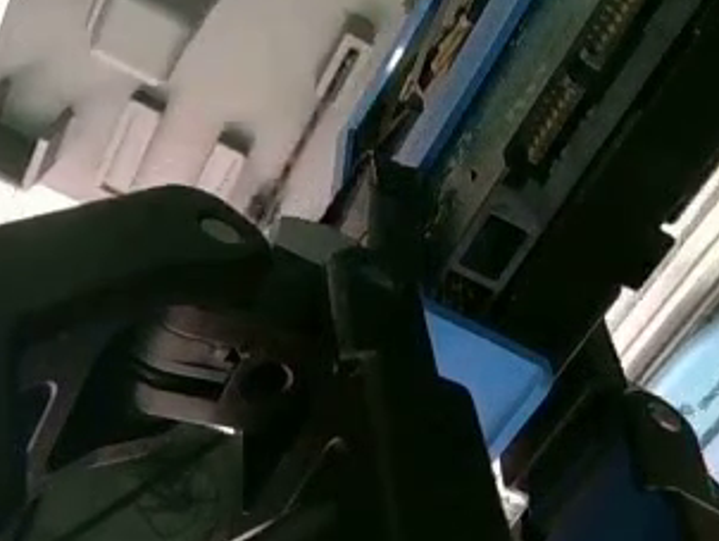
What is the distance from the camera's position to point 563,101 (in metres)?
0.125

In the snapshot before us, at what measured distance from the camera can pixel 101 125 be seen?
499 millimetres

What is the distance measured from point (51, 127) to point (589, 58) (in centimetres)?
40.8

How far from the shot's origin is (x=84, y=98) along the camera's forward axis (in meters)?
0.493

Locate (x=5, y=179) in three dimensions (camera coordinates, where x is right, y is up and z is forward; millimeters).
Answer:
(-173, 44, 475)

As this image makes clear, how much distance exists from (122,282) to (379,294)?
31 mm

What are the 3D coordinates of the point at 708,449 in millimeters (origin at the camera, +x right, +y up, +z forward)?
(213, -109, 559)

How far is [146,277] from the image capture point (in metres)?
0.101

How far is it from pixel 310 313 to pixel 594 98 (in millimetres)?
46

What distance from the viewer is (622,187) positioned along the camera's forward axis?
12.3 centimetres

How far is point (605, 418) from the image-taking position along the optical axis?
0.128 metres

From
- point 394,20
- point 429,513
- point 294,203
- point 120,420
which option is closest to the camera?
point 429,513

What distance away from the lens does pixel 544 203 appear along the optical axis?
126 mm

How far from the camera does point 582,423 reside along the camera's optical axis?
0.132 meters

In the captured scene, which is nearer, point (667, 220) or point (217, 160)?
point (667, 220)

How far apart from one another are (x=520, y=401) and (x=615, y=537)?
2.3 cm

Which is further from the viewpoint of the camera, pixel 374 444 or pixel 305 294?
pixel 305 294

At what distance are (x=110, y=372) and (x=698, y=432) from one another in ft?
1.656

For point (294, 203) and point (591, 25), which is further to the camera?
point (294, 203)

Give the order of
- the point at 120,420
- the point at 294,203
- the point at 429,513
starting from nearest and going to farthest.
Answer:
the point at 429,513 → the point at 120,420 → the point at 294,203

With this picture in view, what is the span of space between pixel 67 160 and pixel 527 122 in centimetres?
42.3

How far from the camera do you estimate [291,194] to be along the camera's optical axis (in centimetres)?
51.6

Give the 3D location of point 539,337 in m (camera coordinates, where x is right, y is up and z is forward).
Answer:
(0.026, -0.009, 0.133)
